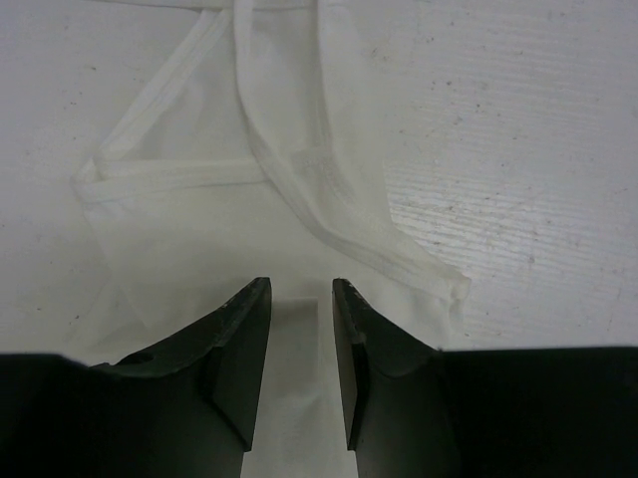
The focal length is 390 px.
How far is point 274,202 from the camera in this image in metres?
0.17

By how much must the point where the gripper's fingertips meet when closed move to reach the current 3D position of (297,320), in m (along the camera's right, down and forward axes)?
(-0.001, 0.017, 0.022)

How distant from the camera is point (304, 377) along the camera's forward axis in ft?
0.56

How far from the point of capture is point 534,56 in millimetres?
173

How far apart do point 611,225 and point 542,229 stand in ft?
0.10

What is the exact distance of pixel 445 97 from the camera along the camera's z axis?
6.85 inches

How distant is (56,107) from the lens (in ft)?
0.59

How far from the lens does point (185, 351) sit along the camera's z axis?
0.08 metres

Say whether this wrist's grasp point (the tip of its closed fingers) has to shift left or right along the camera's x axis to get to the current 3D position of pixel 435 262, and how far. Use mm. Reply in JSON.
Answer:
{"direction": "right", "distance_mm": 59}

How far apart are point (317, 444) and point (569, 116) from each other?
7.23 inches

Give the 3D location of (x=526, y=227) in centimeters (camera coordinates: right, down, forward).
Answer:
(9.5, -0.8, 17.0)

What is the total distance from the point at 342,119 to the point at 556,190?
0.329 feet

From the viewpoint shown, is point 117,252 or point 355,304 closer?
point 355,304

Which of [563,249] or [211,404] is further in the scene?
[563,249]

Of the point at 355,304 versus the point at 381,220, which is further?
the point at 381,220

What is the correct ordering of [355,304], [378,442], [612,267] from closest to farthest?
[378,442] < [355,304] < [612,267]

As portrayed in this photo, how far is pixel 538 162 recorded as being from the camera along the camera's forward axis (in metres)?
0.17

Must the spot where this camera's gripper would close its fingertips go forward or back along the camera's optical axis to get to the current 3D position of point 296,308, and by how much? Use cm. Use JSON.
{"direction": "forward", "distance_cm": 2.2}

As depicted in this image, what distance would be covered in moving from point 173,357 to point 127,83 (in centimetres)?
15.4

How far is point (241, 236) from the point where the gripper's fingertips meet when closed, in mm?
41

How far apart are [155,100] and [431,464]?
18.6 centimetres

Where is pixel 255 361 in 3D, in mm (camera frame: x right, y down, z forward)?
(-18, 37, 122)

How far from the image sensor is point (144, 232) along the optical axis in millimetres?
176

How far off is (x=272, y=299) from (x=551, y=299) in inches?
4.82

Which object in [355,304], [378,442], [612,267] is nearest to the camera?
[378,442]

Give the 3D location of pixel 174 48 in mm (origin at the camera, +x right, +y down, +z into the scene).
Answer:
(-64, -91, 179)

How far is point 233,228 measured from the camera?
0.572 feet
